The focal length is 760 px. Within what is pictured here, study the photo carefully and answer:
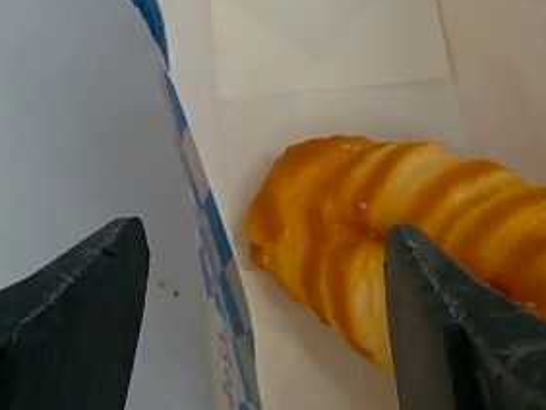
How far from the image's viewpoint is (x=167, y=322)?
39.4 centimetres

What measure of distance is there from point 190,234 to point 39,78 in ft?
0.40

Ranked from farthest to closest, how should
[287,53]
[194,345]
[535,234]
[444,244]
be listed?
[287,53]
[194,345]
[444,244]
[535,234]

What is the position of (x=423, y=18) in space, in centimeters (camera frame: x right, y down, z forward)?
(8.8, -10.9, 43.6)

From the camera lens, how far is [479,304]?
10.1cm

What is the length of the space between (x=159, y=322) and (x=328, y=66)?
167mm

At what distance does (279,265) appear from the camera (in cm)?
37.3

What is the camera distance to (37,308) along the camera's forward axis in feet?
0.33

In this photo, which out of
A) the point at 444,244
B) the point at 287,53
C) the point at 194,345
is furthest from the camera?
the point at 287,53

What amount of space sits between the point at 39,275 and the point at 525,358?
0.229 feet

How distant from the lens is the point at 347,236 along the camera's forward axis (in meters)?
0.34

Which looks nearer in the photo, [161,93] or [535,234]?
[535,234]

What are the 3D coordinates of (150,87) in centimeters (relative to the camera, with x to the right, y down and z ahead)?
(-6.8, -6.5, 42.1)

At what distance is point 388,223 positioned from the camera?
327 millimetres

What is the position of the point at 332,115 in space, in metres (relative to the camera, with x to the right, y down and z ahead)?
(0.033, -0.050, 0.420)

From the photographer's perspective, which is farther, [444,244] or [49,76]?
[49,76]

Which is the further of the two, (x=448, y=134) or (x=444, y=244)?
(x=448, y=134)

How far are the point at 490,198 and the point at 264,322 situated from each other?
0.15 meters

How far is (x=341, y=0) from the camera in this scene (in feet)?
1.42

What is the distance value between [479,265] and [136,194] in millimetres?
194

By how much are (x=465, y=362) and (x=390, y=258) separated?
1.99 inches

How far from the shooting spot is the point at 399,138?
420mm

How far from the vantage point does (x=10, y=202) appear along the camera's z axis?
40.1 cm
